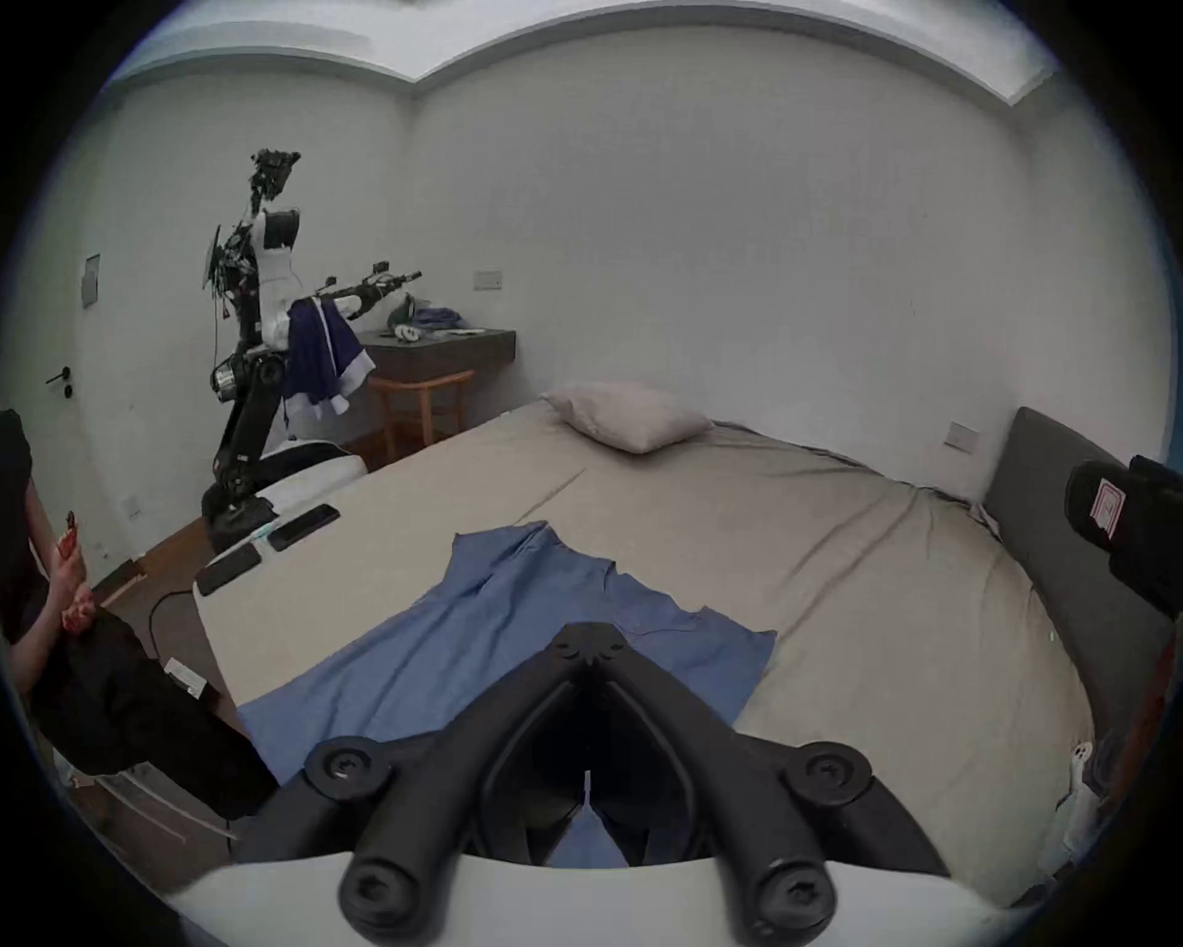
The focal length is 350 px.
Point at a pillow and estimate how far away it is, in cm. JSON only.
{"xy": [626, 415], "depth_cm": 95.5}
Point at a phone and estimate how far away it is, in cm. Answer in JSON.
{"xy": [305, 524], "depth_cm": 55.2}
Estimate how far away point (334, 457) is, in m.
1.18
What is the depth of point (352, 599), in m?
0.42
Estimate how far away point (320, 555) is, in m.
0.49
